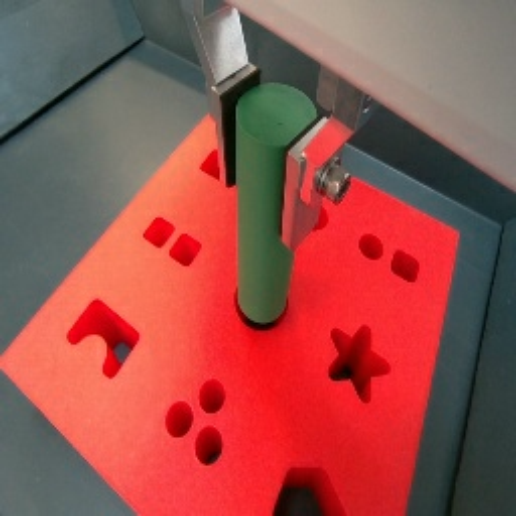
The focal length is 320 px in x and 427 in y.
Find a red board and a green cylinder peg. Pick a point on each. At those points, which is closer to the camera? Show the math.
Red board: pixel (329, 367), depth ≈ 18.9 cm
Green cylinder peg: pixel (269, 117), depth ≈ 12.7 cm
Depths: 12.7 < 18.9
Closer to the camera: green cylinder peg
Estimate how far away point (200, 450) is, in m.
0.178
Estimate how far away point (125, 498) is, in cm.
15.7
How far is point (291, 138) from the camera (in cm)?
12.1
